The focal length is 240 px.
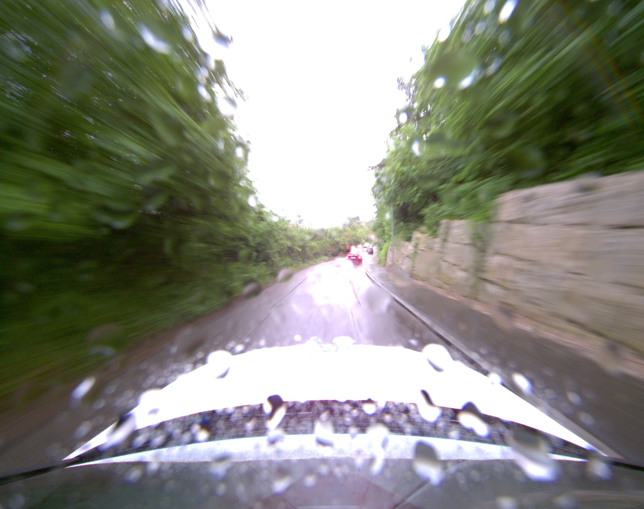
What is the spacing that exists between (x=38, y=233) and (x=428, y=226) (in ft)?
36.9

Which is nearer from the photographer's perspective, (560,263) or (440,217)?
(560,263)

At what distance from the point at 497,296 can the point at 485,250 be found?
117cm

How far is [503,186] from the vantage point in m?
7.51

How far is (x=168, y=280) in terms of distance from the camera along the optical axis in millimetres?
5521

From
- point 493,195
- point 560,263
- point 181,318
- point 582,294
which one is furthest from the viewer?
point 493,195

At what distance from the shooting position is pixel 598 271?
3.31 m

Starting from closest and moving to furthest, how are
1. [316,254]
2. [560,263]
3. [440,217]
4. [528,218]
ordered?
[560,263]
[528,218]
[440,217]
[316,254]

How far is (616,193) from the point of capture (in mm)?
3186

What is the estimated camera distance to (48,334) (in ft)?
9.01

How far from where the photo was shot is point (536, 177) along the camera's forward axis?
6.85 meters

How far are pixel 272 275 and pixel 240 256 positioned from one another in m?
2.61

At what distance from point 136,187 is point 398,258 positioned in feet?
43.8

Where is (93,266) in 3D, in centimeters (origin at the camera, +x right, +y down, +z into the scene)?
(-403, 23, 416)

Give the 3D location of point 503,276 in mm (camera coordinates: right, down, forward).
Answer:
(3826, 505, 5211)

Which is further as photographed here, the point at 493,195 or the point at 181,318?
the point at 493,195

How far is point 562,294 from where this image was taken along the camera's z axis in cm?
384

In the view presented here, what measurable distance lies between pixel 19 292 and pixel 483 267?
8176 millimetres

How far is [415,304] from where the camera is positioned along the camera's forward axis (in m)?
6.15

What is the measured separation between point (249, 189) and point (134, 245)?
2939mm

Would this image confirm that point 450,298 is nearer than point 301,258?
Yes

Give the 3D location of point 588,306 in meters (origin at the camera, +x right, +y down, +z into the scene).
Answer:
(3.67, 0.74, 3.37)

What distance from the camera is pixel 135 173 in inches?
136
